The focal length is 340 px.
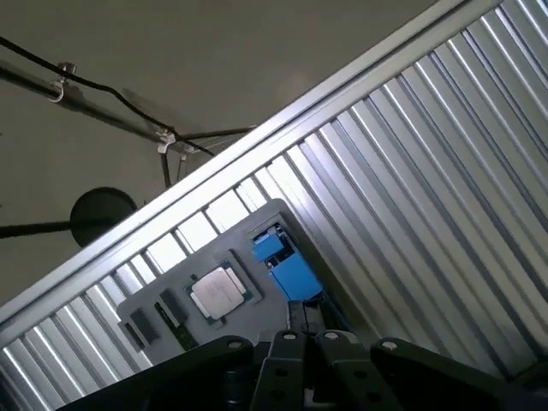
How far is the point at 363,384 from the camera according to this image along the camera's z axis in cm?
8.5

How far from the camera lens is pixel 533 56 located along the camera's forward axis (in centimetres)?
34.3

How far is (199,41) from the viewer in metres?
1.152

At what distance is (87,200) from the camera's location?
1.103 meters

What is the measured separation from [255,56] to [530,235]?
3.379ft

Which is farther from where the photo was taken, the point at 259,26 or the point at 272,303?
the point at 259,26

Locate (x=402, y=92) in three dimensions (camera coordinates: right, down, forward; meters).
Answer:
(0.133, -0.121, 0.346)

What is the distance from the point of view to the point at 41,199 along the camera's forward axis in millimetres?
1153

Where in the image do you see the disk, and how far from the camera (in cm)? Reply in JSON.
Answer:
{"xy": [290, 267], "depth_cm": 19.1}

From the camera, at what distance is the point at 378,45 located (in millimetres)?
347

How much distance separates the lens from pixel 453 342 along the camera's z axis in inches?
13.68

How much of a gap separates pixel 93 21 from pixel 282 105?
715 mm

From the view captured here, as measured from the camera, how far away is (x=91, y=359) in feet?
1.146

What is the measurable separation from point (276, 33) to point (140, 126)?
0.559 m

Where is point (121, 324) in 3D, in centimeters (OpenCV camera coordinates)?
(-14.5, 10.8, 32.0)

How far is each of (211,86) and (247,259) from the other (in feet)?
3.135

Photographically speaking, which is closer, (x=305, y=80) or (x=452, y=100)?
(x=452, y=100)

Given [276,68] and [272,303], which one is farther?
[276,68]
